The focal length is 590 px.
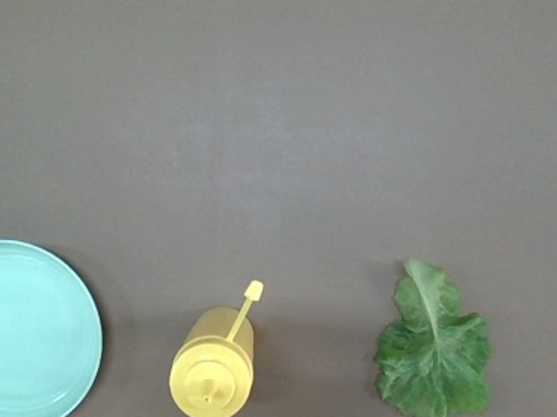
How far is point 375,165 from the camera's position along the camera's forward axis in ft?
1.946

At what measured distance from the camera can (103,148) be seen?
59.2 cm

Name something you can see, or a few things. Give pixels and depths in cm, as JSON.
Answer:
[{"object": "lettuce", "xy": [435, 354], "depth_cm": 56.8}]

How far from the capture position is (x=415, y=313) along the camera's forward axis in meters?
0.576

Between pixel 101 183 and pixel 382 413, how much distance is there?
0.371m

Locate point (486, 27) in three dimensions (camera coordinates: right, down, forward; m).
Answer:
(0.204, -0.176, 0.596)

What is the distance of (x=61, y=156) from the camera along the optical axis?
1.940 feet

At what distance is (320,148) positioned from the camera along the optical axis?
593 millimetres

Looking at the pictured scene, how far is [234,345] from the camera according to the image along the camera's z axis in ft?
1.458

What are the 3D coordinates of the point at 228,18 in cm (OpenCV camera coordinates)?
(-5.0, -18.6, 59.4)

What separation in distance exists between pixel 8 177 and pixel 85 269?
12.2 cm

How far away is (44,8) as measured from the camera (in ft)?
1.948

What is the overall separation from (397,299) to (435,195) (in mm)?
111

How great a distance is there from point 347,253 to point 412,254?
66mm

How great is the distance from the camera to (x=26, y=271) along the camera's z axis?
57.8 cm
